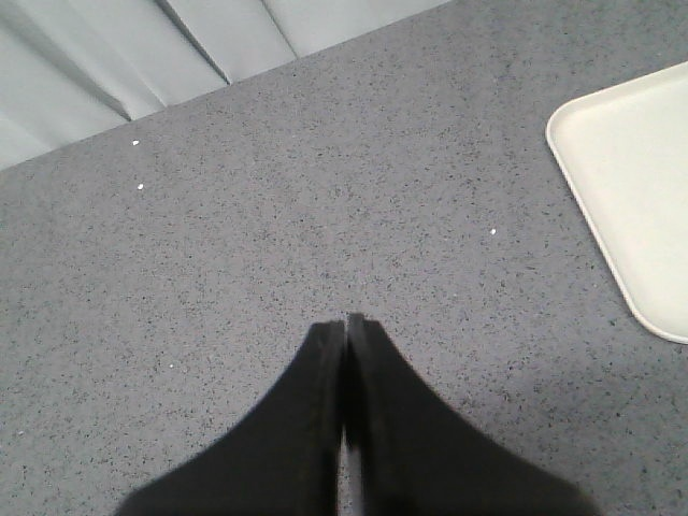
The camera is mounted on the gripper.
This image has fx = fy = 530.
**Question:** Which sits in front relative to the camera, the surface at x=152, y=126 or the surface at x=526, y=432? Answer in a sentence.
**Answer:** In the depth comparison of the surface at x=152, y=126 and the surface at x=526, y=432, the closer one is the surface at x=526, y=432.

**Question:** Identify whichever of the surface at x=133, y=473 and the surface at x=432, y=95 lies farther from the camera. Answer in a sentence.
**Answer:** When the surface at x=133, y=473 and the surface at x=432, y=95 are compared by camera distance, the farther is the surface at x=432, y=95.

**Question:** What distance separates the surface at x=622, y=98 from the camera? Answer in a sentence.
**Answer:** The surface at x=622, y=98 sits 0.444 metres from the camera.

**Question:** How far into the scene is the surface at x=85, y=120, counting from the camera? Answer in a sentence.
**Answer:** The depth of the surface at x=85, y=120 is 0.668 metres.

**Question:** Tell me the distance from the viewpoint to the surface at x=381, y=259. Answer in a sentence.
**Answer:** Measured from the camera, the surface at x=381, y=259 is 0.449 metres away.

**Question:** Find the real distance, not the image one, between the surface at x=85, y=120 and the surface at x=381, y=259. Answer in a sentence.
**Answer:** The distance of the surface at x=85, y=120 from the surface at x=381, y=259 is about 0.450 metres.

